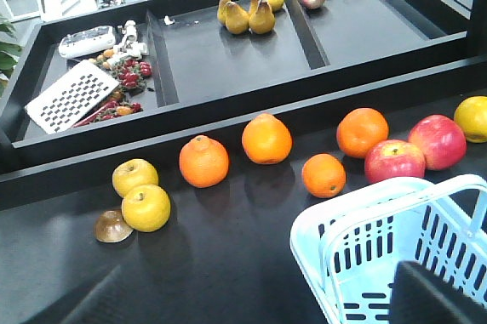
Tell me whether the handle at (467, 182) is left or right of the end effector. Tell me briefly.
The handle at (467, 182)? right.
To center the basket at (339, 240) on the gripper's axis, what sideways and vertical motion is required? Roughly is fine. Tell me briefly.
Move 75 mm to the right and 114 mm down.
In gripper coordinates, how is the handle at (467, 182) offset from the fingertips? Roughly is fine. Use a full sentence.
It's 194 mm to the right, 67 mm down and 258 mm forward in the gripper's frame.
